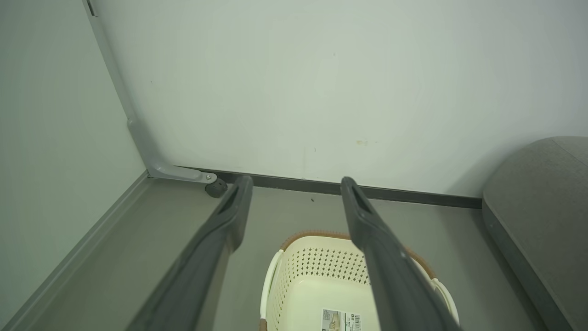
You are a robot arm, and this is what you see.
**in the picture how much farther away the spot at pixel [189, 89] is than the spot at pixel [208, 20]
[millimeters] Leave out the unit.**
99

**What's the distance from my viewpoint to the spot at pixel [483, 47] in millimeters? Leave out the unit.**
443

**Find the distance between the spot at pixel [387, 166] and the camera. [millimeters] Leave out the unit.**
661

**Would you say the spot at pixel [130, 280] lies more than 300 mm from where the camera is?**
yes

